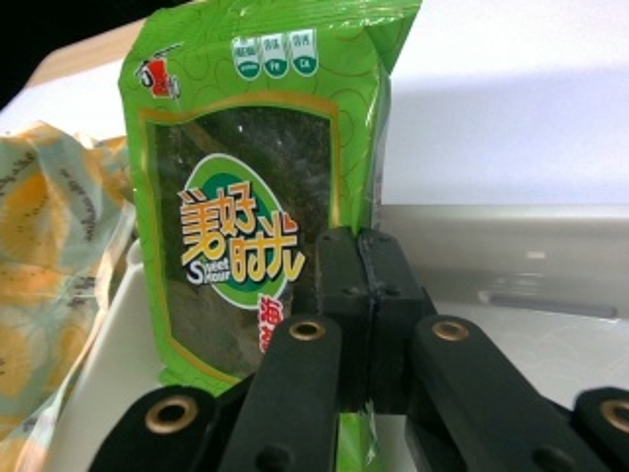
Work out how far the surface at (83,262) is from the camera's viewpoint. (Unit: centimetres) 18.5 cm from the camera.
What depth would a depth sensor at the camera report for the surface at (514,164) in centimetres? About 17.0 cm.
How do the surface at (403,327) and the surface at (116,347) compare, which is closer to the camera? The surface at (403,327) sits closer.
What's the camera's distance to the surface at (602,345) in centimetres? Roughly 12.6 cm from the viewpoint.
What is the distance between the camera and the surface at (44,431) in centimetres? It's 15.3 cm away.
how far between the surface at (44,431) and the surface at (293,36)
(Unit: centimetres) Best guess: 15.9 cm.
Checking: how far is the surface at (293,36) from my camera right now in centimetres? Its depth is about 9.6 cm.
